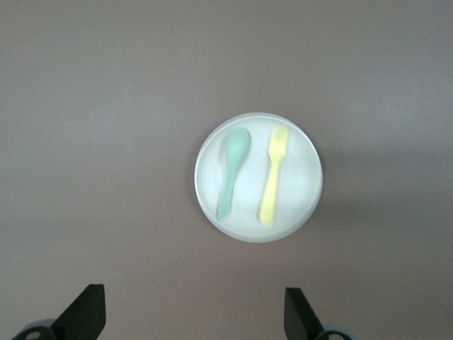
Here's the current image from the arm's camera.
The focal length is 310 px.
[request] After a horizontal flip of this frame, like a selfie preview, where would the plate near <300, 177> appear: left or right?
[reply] left
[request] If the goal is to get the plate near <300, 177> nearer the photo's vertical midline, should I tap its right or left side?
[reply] right
